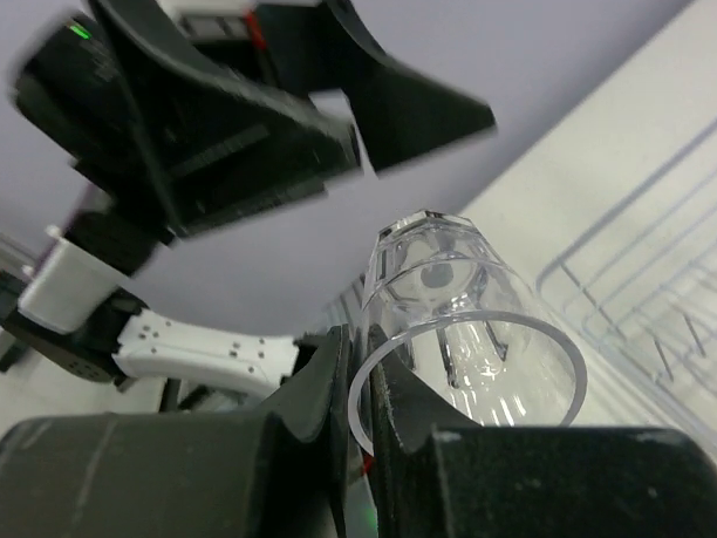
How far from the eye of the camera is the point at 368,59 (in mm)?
234

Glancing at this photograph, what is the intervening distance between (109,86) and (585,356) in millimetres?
436

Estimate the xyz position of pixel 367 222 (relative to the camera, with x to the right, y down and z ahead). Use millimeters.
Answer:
(14, -75, 741)

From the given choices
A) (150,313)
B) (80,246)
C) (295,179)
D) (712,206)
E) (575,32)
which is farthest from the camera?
(575,32)

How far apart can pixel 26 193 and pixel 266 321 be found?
1.279ft

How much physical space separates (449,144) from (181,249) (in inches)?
22.61

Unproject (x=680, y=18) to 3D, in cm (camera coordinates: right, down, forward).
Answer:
(44.7, -34.8, 62.9)

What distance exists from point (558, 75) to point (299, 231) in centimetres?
45.6

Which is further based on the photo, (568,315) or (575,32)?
(575,32)

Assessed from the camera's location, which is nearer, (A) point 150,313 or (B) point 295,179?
(B) point 295,179

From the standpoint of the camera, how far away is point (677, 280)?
415mm

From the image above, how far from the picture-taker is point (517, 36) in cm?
64.3

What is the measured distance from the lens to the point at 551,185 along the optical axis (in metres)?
0.61

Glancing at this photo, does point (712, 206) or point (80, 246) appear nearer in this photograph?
point (80, 246)

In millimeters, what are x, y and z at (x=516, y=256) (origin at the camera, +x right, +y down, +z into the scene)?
(198, -16, 577)

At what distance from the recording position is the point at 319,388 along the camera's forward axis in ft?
0.31

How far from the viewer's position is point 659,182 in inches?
19.43

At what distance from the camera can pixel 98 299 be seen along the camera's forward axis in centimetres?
44.2

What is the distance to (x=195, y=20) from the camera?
0.18 meters

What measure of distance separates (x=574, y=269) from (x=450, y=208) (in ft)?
0.93

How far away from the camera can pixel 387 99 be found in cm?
23.5

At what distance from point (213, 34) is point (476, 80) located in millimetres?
549

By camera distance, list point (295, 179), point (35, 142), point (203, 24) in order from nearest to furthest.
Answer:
point (295, 179) → point (203, 24) → point (35, 142)
